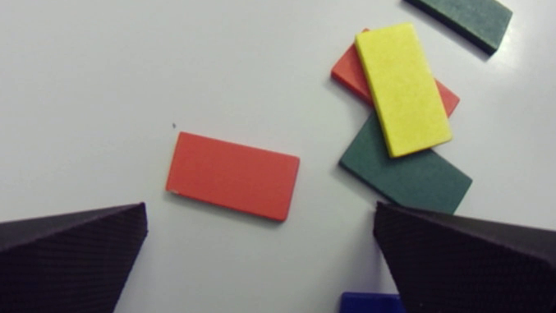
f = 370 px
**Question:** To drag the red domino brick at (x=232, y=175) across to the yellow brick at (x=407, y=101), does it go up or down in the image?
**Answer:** Up

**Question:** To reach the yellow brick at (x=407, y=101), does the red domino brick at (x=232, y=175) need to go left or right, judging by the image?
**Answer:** Right

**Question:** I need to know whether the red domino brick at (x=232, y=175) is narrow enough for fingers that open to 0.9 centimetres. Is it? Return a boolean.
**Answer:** False

